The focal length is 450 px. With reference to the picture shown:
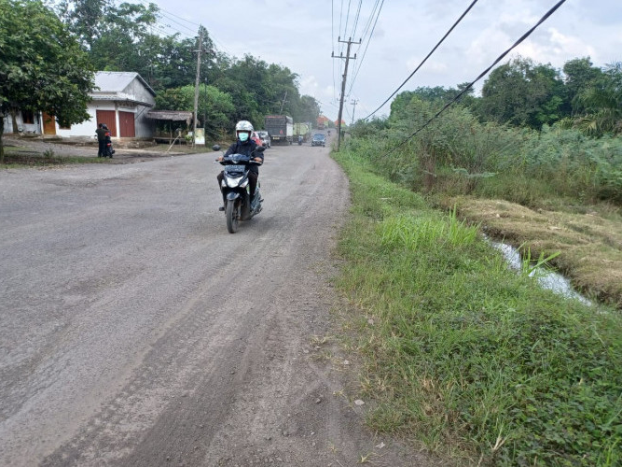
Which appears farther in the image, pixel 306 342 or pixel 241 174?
pixel 241 174

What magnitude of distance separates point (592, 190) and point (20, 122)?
3311 cm

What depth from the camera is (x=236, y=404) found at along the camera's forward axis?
2785mm

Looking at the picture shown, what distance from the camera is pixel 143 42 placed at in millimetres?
44465

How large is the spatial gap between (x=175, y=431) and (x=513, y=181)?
13.3 meters

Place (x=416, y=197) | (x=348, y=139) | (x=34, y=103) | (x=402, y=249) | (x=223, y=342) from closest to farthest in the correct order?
(x=223, y=342)
(x=402, y=249)
(x=416, y=197)
(x=34, y=103)
(x=348, y=139)

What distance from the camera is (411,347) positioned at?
11.3ft

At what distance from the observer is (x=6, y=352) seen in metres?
3.13

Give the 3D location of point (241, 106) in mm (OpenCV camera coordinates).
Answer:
(-7614, -13752, 48397)

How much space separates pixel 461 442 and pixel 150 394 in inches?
74.3

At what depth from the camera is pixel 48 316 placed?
3.73 metres

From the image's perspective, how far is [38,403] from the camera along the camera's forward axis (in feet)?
8.60

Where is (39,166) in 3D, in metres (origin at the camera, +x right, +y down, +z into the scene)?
(-9.04, -2.22, 14.76)

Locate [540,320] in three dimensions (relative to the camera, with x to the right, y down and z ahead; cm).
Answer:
(187, 71, 365)

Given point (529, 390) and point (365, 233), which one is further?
point (365, 233)

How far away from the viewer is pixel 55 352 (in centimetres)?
318

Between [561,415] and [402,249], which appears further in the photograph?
[402,249]

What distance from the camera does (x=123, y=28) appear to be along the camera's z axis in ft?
148

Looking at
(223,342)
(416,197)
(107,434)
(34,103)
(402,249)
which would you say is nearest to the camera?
(107,434)

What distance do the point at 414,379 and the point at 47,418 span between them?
2261mm

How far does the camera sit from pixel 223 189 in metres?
7.15

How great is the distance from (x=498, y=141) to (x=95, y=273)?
12.2m

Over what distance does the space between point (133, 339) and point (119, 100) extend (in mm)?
30359
